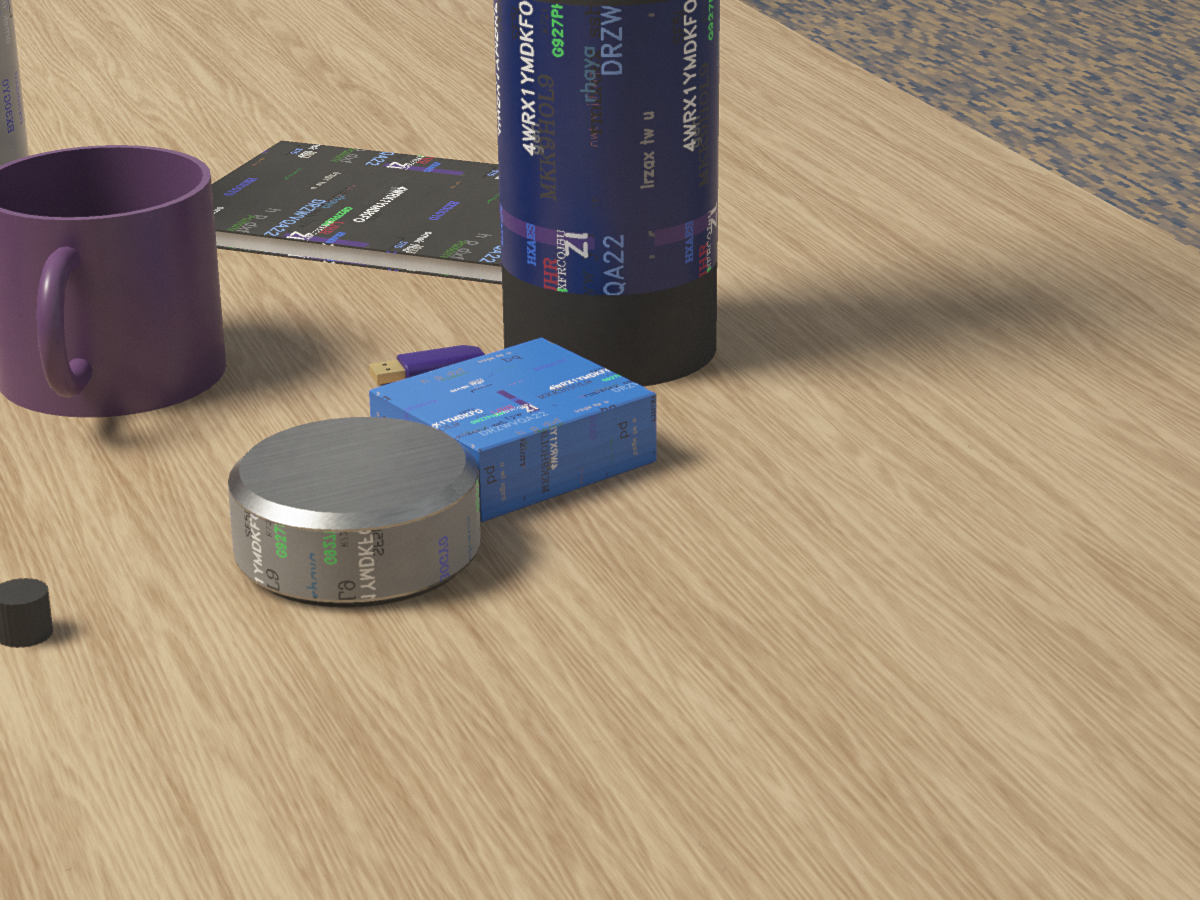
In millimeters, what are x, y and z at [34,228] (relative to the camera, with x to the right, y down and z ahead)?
(-214, -84, 937)

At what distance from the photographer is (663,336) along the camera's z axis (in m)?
0.983

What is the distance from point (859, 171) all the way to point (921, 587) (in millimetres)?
439

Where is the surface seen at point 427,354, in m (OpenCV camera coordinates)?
(-0.069, -0.038, 0.997)

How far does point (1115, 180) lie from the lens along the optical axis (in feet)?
11.223

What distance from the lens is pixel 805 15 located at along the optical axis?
4228 mm

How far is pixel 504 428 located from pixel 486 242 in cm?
24.7

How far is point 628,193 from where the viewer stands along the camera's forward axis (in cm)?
95.3

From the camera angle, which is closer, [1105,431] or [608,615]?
[608,615]

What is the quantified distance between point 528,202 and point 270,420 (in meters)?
0.131

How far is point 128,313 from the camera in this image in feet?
3.124

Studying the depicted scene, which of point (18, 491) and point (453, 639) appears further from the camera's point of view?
point (18, 491)

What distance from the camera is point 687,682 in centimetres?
77.6

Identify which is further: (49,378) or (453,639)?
(49,378)

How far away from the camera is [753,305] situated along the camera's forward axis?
1067 mm

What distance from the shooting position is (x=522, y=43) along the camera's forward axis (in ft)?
3.089

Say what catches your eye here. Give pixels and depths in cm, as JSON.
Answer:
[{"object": "book", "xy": [364, 210], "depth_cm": 115.6}, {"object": "can", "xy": [354, 511], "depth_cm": 81.0}]

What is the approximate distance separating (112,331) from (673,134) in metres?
0.228
